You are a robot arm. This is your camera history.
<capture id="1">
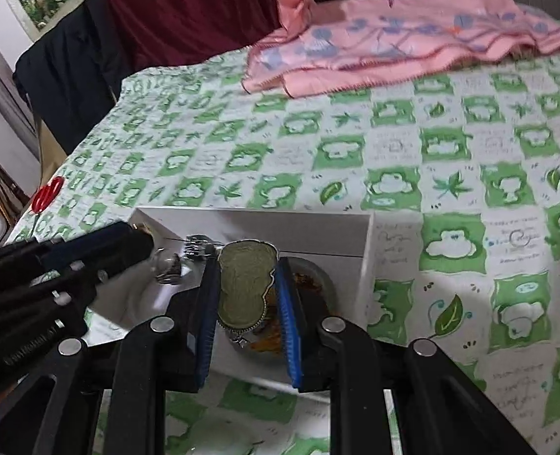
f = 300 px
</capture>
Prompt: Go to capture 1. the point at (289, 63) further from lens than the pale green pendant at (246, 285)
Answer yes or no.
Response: Yes

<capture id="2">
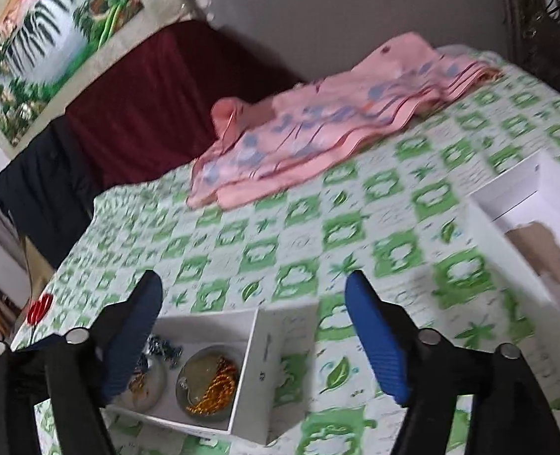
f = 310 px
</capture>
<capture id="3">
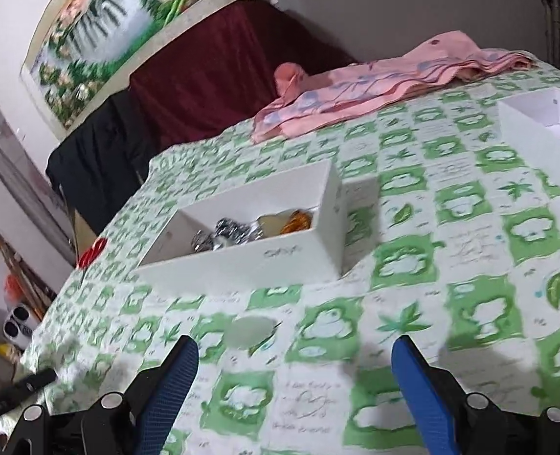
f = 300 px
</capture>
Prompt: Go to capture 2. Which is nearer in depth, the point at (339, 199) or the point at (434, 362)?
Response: The point at (434, 362)

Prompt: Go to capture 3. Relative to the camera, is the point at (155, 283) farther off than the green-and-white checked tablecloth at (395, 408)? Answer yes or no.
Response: Yes

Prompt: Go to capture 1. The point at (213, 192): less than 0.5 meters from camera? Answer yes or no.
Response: Yes

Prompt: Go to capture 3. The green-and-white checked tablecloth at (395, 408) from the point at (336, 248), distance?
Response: 0.11 meters

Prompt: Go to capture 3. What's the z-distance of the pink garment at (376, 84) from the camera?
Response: 0.43 meters

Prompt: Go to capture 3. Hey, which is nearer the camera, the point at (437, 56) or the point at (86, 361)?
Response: The point at (86, 361)

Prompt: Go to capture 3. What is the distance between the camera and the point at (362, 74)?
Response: 0.62 meters

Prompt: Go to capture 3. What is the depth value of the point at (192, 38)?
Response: 0.59 meters

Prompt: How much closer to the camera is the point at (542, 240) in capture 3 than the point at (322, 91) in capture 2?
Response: 0.48 meters

